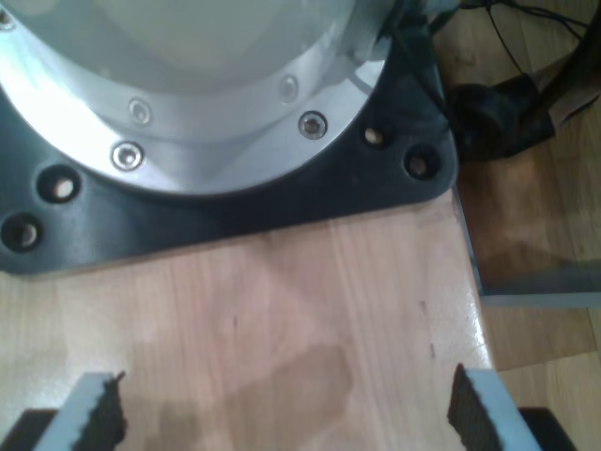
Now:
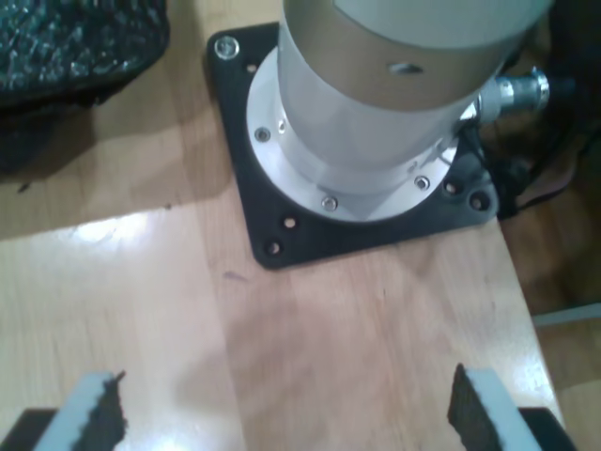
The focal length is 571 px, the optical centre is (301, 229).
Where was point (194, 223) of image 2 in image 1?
out of view
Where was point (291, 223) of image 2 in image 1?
[66, 188]
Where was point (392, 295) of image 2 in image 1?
[250, 328]
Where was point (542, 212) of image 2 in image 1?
[543, 161]
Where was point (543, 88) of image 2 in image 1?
out of view
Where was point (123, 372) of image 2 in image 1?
out of view
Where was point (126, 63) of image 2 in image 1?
out of view
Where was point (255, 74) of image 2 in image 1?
out of view
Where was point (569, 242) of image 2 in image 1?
[571, 197]
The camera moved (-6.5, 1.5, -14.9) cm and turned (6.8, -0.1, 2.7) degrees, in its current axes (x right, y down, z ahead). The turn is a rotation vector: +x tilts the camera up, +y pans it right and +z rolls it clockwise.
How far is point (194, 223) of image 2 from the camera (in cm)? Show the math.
Match in image 1: out of view, so can't triangulate
Depth by eye ≈ 31.8 cm
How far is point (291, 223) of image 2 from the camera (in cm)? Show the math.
Match in image 1: (66, 188)
Lens distortion: small
With the camera's turn undone = (66, 188) rotated by (-6.8, 0.1, -2.7) degrees = (67, 267)
Parallax in x = 67 - 291 = -224 px
Pixels from centre = 67 - 301 = -234 px
Depth = (focal length * move right - pixels from centre * move ahead) / parallax = (571 * (-6.5) - (-234) * (-14.9)) / (-224) = (-3711.5 - 3486.6) / (-224) = -7198.1 / (-224) = 32.1 cm
